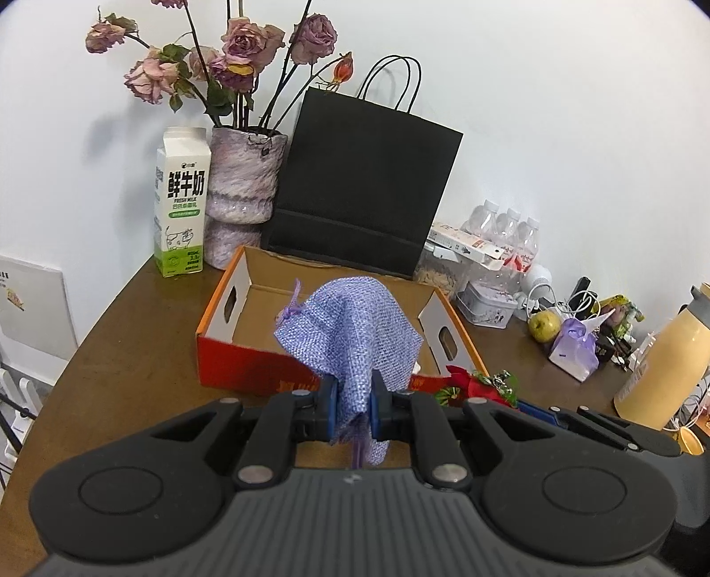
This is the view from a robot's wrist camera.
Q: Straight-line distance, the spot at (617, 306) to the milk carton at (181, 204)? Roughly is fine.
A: About 105 cm.
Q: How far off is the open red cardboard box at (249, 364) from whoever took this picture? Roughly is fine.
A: Approximately 31 cm.
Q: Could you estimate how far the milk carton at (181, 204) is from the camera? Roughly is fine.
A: Depth: 43 cm.
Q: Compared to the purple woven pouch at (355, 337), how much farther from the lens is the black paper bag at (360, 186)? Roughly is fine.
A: It's 35 cm deeper.
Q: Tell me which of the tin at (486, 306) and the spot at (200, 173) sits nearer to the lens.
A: The spot at (200, 173) sits closer.
